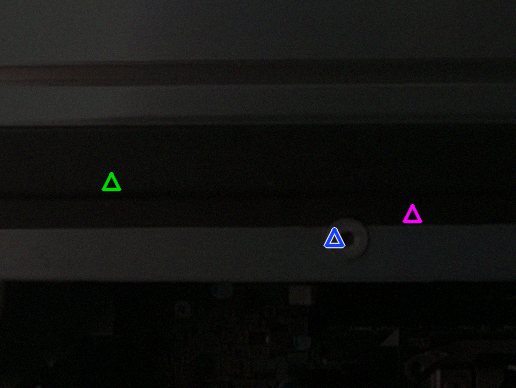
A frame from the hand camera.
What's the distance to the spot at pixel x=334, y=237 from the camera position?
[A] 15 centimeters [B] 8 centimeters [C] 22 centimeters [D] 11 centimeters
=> [B] 8 centimeters
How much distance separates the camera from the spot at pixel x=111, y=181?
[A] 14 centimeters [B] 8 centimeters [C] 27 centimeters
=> [B] 8 centimeters
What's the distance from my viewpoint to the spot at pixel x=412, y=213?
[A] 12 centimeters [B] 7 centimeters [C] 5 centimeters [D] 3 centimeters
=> [B] 7 centimeters
